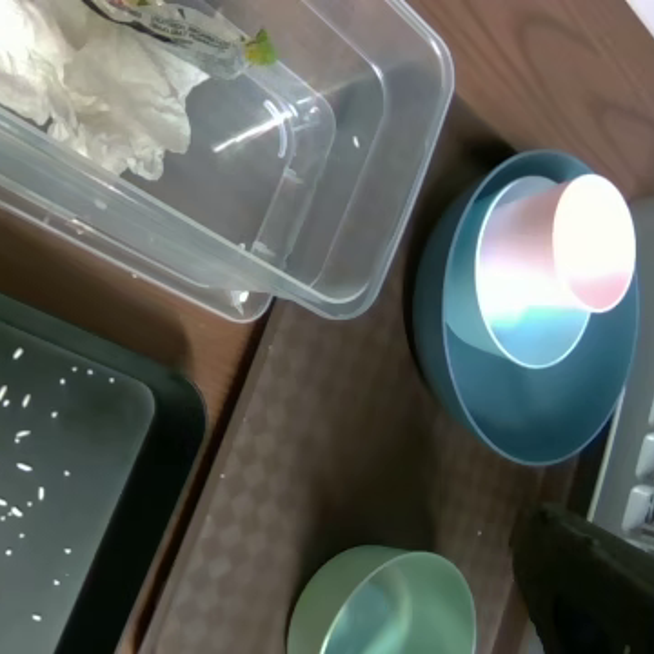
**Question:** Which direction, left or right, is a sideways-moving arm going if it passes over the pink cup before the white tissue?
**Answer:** Left.

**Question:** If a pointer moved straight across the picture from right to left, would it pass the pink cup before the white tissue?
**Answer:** Yes.

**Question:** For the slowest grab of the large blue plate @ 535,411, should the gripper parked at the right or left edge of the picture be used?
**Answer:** Left.

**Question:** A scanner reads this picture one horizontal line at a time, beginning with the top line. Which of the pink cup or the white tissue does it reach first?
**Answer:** The white tissue.

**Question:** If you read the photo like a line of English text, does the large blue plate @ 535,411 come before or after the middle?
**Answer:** After.

